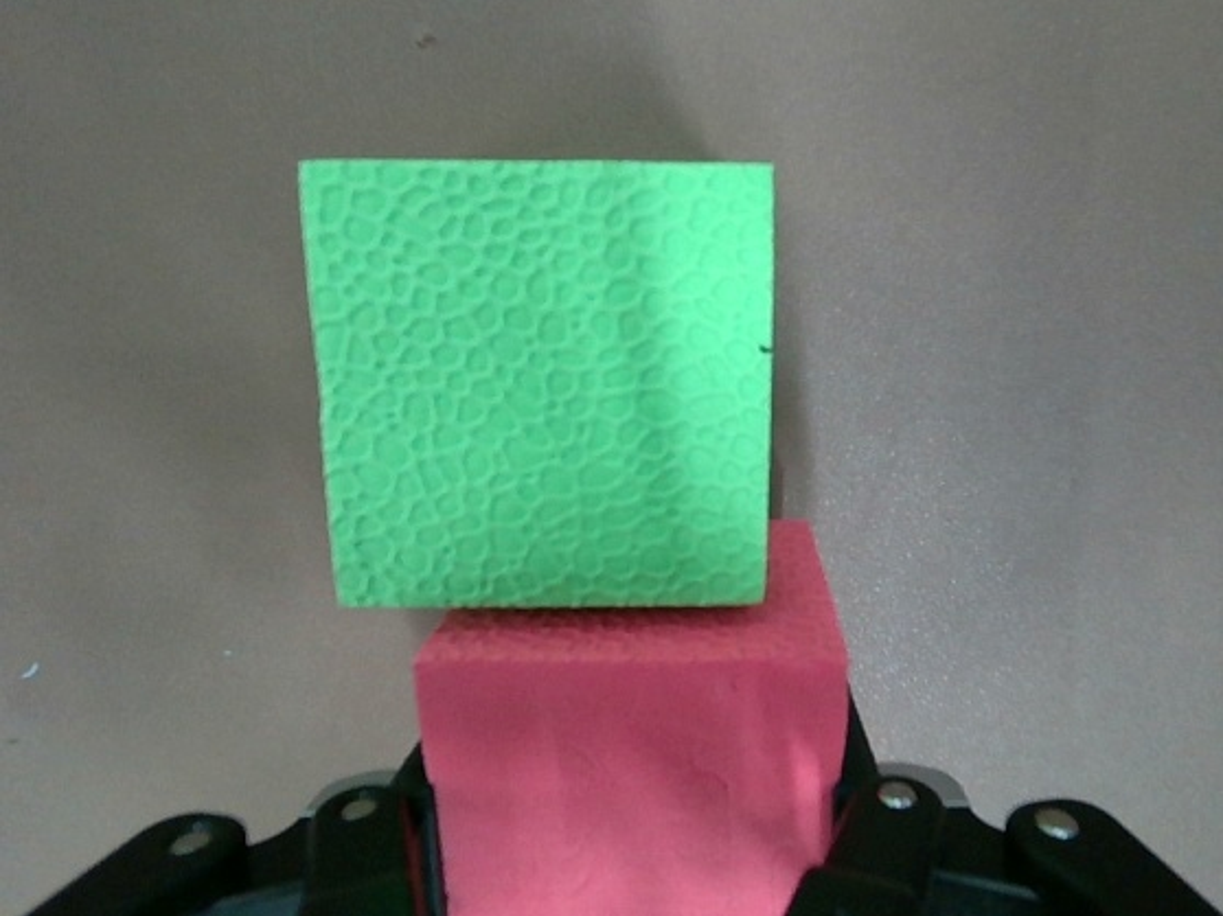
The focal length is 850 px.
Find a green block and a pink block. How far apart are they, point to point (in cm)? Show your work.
Green block: at (542, 329), depth ≈ 11.2 cm
Pink block: at (636, 765), depth ≈ 11.9 cm
Gap in the image plane ≈ 6.2 cm
Depth gap = 11.9 − 11.2 = 0.7 cm
Distance = √(gap in the image plane² + depth gap²) = √(6.2² + 0.7²) = 6.2 cm
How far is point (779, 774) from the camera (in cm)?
11.9
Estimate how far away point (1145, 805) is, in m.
0.204
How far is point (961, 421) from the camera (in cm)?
18.1
